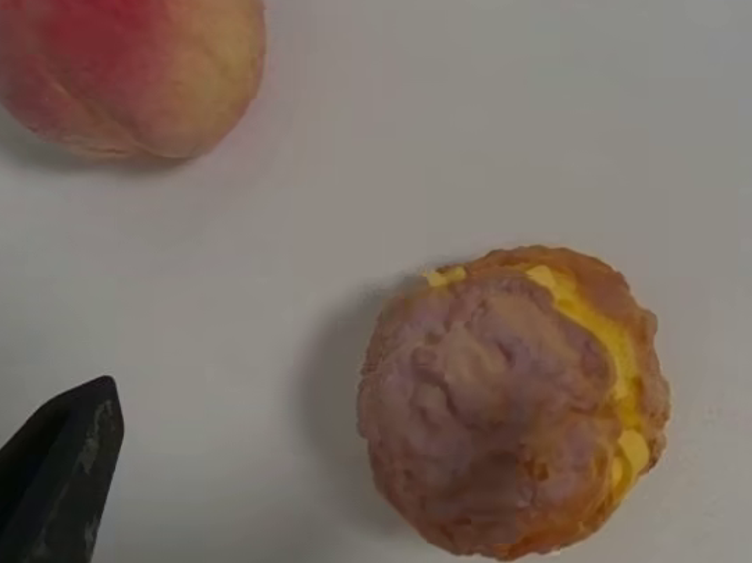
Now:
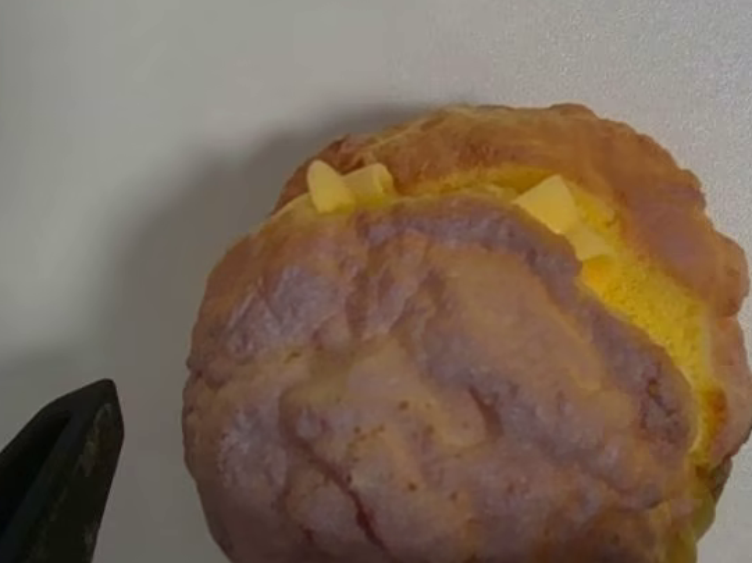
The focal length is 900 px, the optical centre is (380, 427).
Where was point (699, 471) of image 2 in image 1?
[627, 410]
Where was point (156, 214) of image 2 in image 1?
[341, 322]
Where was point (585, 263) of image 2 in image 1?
[558, 300]
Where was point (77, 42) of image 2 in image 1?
[306, 236]
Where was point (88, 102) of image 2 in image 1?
[309, 265]
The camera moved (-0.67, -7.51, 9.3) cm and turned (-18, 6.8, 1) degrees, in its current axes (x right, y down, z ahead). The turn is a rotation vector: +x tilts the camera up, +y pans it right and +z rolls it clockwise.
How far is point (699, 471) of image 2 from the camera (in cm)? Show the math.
Match in image 1: (627, 410)
Lens distortion: small
Without the rotation = (627, 410) rotated by (18, -6.8, -1) degrees = (522, 116)
Disparity in y = 116 - 471 = -355 px
Pixels from centre = 116 - 427 = -311 px
Depth = (focal length * move down - pixels from centre * move ahead) / disparity = (900 * (-7.51) - (-311) * 9.3) / (-355) = (-6759 - (-2892.3)) / (-355) = -3866.7 / (-355) = 10.9 cm
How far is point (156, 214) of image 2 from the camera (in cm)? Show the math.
Match in image 1: (341, 322)
Lens distortion: small
Without the rotation = (341, 322) rotated by (18, -6.8, -1) degrees = (219, 12)
Disparity in y = 12 - 214 = -202 px
Pixels from centre = 12 - 427 = -415 px
Depth = (focal length * move down - pixels from centre * move ahead) / disparity = (900 * (-7.51) - (-415) * 9.3) / (-202) = (-6759 - (-3859.5)) / (-202) = -2899.5 / (-202) = 14.4 cm
